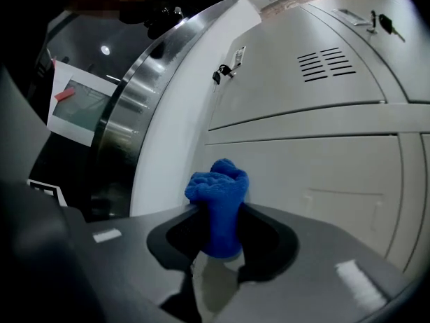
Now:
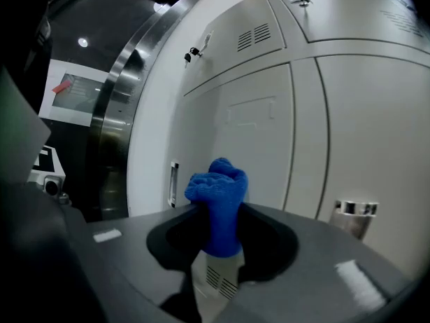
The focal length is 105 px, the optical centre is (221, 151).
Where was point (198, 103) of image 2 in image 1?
[238, 155]
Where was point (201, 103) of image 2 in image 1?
[244, 157]
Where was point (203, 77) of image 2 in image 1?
[244, 111]
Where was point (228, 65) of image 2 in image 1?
[294, 102]
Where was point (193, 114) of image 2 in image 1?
hidden
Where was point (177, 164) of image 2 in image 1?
hidden
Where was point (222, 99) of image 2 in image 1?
[294, 168]
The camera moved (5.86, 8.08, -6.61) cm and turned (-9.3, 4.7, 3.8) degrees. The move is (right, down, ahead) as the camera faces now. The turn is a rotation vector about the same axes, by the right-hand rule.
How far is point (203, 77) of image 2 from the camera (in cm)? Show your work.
In image 1: (244, 111)
Lens distortion: too large to triangulate
Depth by eye ~ 21.1 cm
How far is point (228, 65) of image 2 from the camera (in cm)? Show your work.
In image 1: (294, 102)
Lens distortion: too large to triangulate
Depth by eye ~ 16.2 cm
